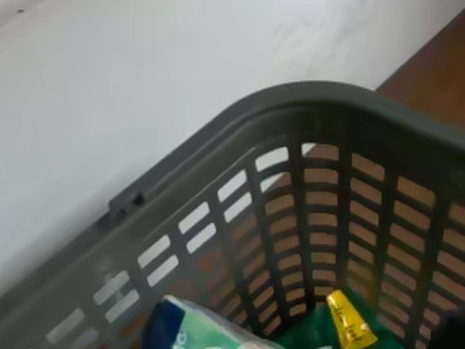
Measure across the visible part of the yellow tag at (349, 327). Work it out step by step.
Physical size ≈ 4.9 cm
Opposite edges: (329, 297), (363, 348)
Size in pixels = √((363 - 329)² + (348 - 297)²) = 61 px
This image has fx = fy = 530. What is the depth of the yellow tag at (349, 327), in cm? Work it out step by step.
Depth = focal length · physical size / size in pixels = 530 · 4.9 / 61 = 42.6 cm
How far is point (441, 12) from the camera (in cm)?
78.6
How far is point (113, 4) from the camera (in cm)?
41.3
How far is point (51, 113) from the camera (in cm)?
41.8
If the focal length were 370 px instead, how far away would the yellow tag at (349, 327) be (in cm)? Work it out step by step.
Depth = focal length · physical size / size in pixels = 370 · 4.9 / 61 = 29.7 cm
